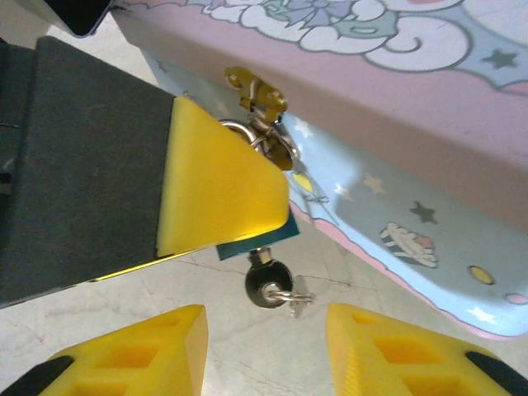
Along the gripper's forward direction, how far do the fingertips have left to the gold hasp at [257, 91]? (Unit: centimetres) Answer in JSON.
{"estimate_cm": 3.8}
